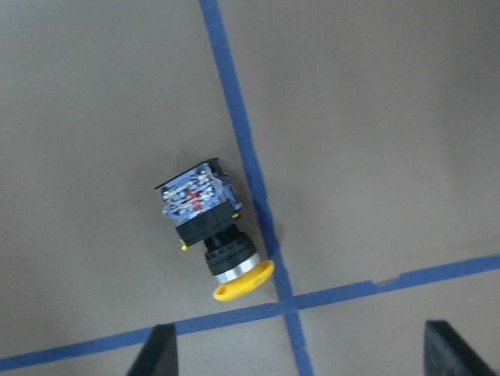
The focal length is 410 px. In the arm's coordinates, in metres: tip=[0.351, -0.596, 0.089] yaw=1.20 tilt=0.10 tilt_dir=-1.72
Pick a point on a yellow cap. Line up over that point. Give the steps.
Yellow cap: pixel (245, 284)
Where the gripper would land: (302, 259)
Error right in the picture ≈ -0.031 m
Error up in the picture ≈ -0.002 m
Picture right, in the arm's axes = (cos(yaw), sin(yaw)) = (cos(1.20), sin(1.20)) = (0.362, 0.932)
Picture up, in the arm's axes = (-sin(yaw), cos(yaw)) = (-0.932, 0.362)
Move = error right × picture right + error up × picture up = -0.031 × (0.362, 0.932) + (-0.002) × (-0.932, 0.362) = (-0.009, -0.030) m
Target = tip + move = (0.351, -0.596) + (-0.009, -0.030) = (0.342, -0.626) m
Length of the move = √((-0.009)² + (-0.030)²) = 0.031 m
Lined up before moving (within 0.02 m)? 0.031 ≥ 0.02, so no
